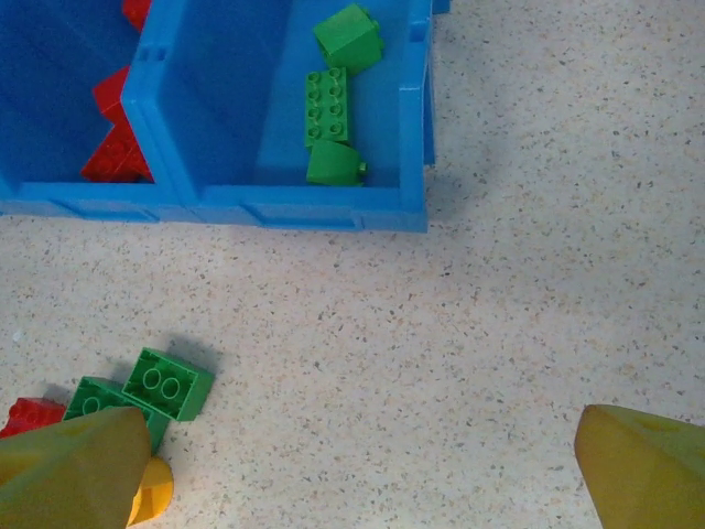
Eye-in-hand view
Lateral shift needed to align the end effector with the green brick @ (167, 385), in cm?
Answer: 12.3 centimetres to the left
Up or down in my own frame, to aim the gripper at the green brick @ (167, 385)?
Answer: down
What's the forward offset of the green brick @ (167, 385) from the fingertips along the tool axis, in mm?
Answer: 147 millimetres
